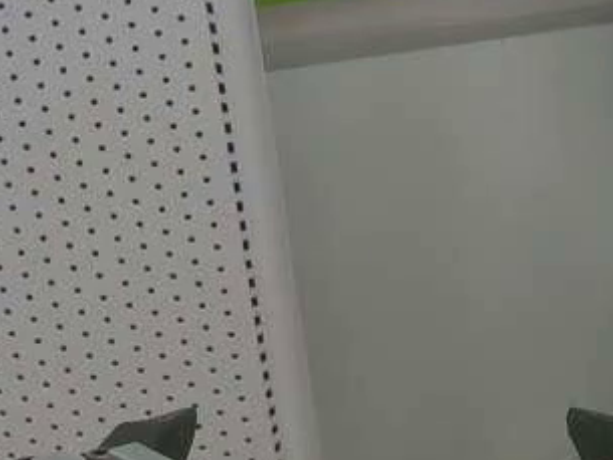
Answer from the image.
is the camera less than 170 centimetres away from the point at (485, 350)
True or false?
true
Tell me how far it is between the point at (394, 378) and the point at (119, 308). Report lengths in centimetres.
roughly 63.3 centimetres
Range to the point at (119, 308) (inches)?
roughly 22.5 inches
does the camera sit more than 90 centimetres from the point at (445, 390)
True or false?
true
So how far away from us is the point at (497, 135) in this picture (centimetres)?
roughly 108.9 centimetres
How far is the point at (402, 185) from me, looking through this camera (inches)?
roughly 43.2 inches
